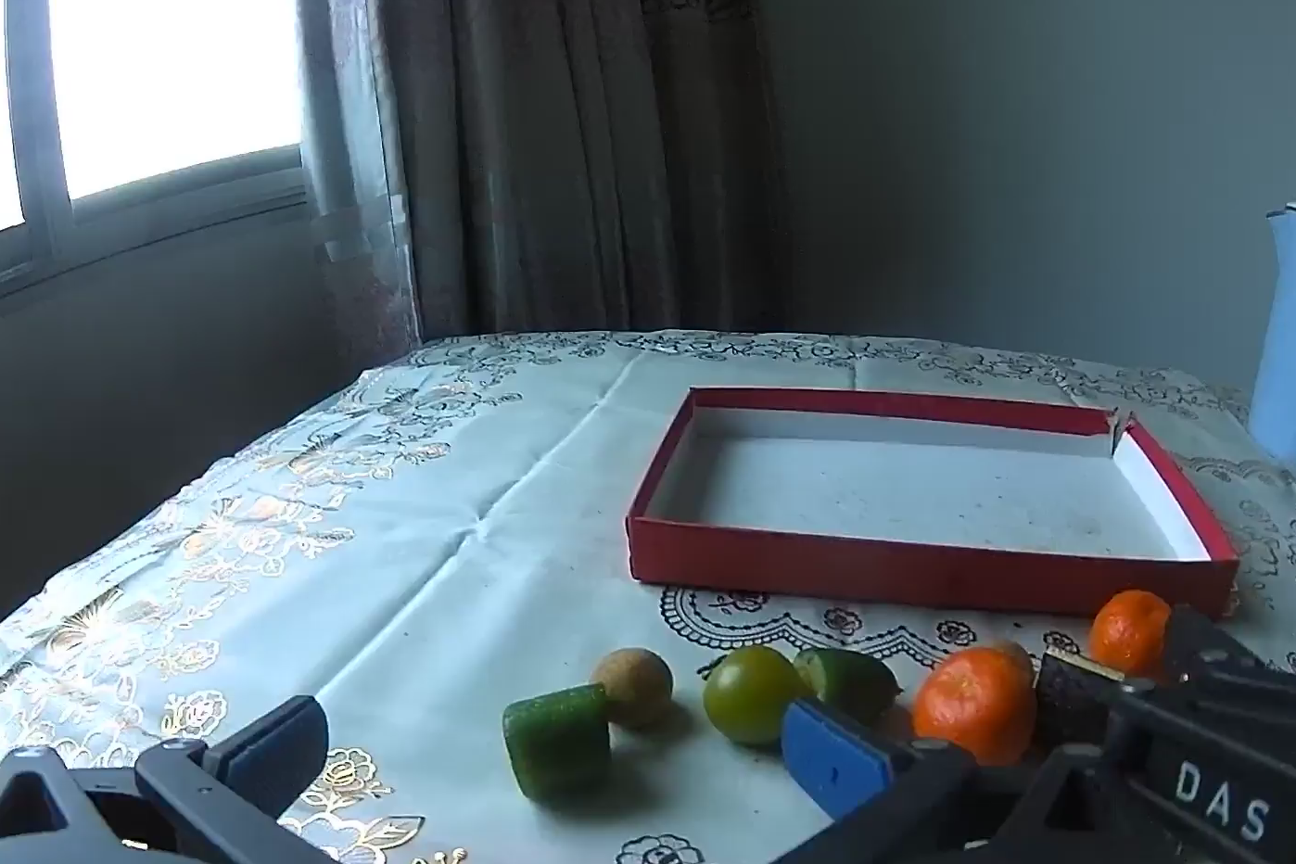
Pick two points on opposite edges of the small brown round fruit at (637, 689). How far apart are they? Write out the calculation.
Physical size ≈ 3.2 cm
Edges: (620, 649), (655, 729)
Apparent size = √((655 - 620)² + (729 - 649)²) = 87 px
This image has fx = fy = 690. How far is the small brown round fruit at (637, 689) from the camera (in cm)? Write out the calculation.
Depth = focal length · physical size / apparent size = 690 · 3.2 / 87 = 25.4 cm
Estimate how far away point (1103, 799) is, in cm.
6.7
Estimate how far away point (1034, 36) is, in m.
0.71
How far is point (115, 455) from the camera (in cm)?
76.9
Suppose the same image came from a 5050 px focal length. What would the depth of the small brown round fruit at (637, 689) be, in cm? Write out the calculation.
Depth = focal length · physical size / apparent size = 5050 · 3.2 / 87 = 185.7 cm
